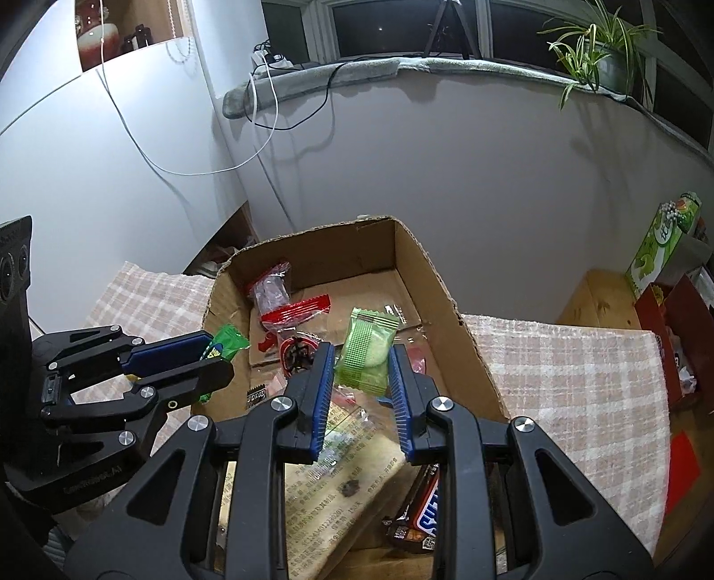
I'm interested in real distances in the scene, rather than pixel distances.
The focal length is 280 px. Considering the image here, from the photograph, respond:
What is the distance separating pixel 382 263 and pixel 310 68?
441mm

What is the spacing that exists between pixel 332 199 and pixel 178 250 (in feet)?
1.24

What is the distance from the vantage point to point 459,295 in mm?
725

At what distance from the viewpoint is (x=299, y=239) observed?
0.23 meters

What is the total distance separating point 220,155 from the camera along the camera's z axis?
0.57 m

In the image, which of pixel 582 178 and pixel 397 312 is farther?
pixel 582 178

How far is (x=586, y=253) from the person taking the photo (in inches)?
19.54

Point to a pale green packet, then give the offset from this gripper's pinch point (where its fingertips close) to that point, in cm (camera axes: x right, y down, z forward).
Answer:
(367, 348), offset (0.3, -0.7, -1.1)

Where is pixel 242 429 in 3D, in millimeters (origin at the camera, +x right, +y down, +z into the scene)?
(-33, 42, 65)

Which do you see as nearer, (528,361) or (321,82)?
(528,361)

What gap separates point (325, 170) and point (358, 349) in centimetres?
54.4

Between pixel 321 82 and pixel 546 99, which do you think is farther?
pixel 321 82

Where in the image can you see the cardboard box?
(451, 294)

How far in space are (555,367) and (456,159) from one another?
42.6 cm

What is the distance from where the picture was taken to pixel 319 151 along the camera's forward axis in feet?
1.79

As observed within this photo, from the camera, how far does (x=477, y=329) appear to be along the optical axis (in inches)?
8.43

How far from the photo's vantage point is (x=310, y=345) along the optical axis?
0.602 feet

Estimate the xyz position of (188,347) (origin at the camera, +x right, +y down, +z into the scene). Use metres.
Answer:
(-0.095, 0.037, 0.130)

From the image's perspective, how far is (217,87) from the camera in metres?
0.48
